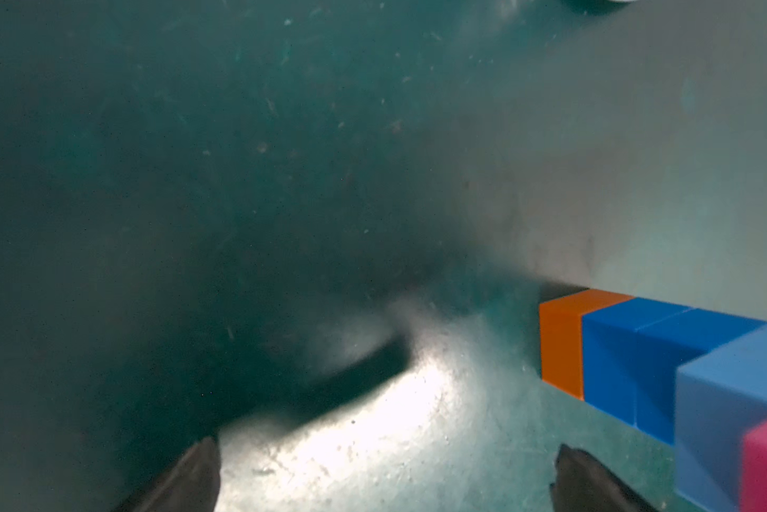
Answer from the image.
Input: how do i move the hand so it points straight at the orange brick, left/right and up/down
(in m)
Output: 0.064 to the right, 0.016 up
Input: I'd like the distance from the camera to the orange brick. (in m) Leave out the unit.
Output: 0.130
